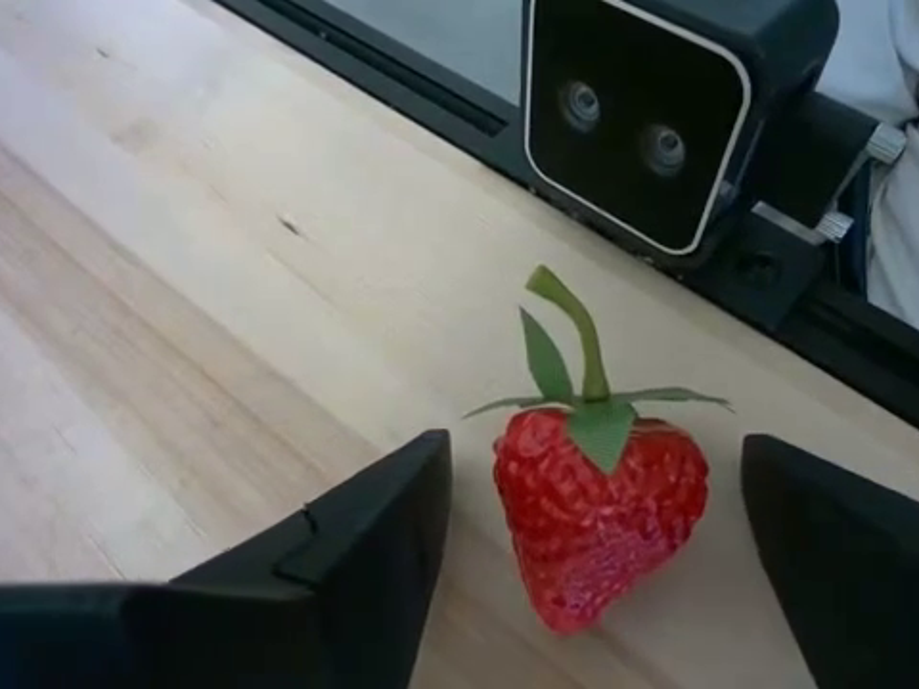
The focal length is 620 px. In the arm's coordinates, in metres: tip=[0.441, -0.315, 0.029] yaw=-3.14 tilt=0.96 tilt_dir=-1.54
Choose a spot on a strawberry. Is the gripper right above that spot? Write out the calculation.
Strawberry: at (598, 506)
Going straight down, the gripper lands at: (598, 457)
Error right in the image ~ -0.002 m
Error up in the image ~ -0.017 m
Image right, in the arm's axes = (cos(yaw), sin(yaw)) = (cos(-3.14), sin(-3.14)) = (-1.000, -0.002)
Image up, in the arm's axes = (-sin(yaw), cos(yaw)) = (0.002, -1.000)
Move = error right * image right + error up * image up = -0.002 * (-1.000, -0.002) + (-0.017) * (0.002, -1.000) = (0.002, 0.017) m
Target = tip + move = (0.441, -0.315) + (0.002, 0.017) = (0.443, -0.298) m
Distance to move = sqrt(0.002**2 + 0.017**2) = 0.017 m
Lined up (within 0.02 m)? 0.017 < 0.02, so yes
